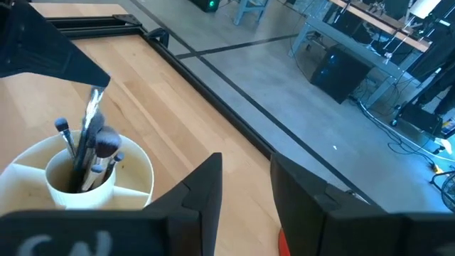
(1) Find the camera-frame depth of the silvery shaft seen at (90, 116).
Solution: 0.231 m.
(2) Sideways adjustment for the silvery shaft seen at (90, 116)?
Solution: 0.147 m to the left.
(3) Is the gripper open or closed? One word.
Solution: Open
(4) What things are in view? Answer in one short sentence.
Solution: A white holder with makeup-style brushes, a wooden tabletop with a black edge, dark gripper fingers, a grey floor, and a workbench with cables are in view.
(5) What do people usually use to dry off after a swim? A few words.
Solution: A towel
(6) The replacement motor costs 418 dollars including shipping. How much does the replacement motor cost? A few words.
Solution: 418 dollars
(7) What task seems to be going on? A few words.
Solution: Handling brushes in a holder
